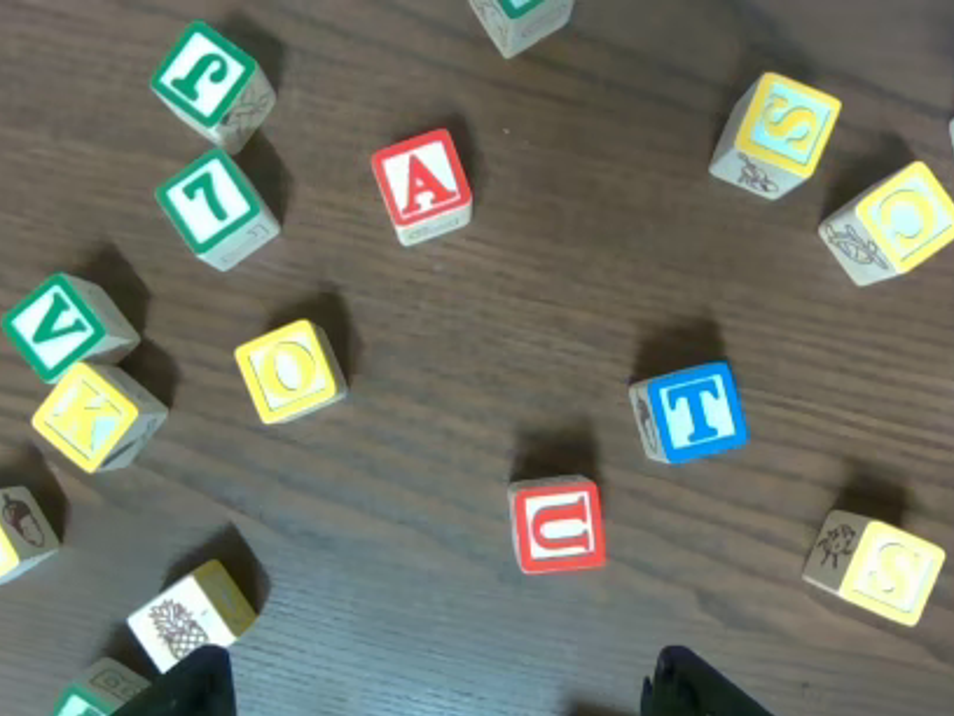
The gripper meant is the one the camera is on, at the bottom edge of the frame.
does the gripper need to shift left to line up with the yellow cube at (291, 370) yes
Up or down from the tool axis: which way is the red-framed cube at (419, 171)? Go up.
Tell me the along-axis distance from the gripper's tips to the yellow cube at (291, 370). Looks like 182 mm.
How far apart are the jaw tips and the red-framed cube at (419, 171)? Around 214 mm to the red-framed cube at (419, 171).
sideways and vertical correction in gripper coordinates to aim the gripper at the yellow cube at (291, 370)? You'd move 51 mm left and 32 mm down.
